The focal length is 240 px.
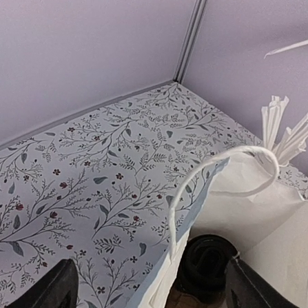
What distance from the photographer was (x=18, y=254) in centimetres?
34.5

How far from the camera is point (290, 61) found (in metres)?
0.628

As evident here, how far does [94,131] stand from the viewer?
605 millimetres

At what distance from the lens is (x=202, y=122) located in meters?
0.744

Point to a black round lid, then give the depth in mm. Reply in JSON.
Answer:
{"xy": [208, 262], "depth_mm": 293}

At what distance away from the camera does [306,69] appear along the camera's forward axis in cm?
60.2

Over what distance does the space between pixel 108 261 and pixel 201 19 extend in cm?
83.3

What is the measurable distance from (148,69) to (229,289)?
784mm

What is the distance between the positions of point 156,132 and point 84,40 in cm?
31.6

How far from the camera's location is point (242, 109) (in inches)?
32.41

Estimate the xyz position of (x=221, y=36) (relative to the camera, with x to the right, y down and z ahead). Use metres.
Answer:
(0.245, -0.425, 0.753)

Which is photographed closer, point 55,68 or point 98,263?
point 98,263

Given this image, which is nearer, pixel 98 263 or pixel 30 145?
pixel 98 263

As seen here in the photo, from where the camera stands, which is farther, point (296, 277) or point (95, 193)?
point (95, 193)

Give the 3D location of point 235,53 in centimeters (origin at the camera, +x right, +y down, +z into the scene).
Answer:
(28.9, -35.6, 74.8)

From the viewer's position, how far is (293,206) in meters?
0.236

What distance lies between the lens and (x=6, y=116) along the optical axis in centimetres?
48.1

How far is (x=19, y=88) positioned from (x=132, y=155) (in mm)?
319
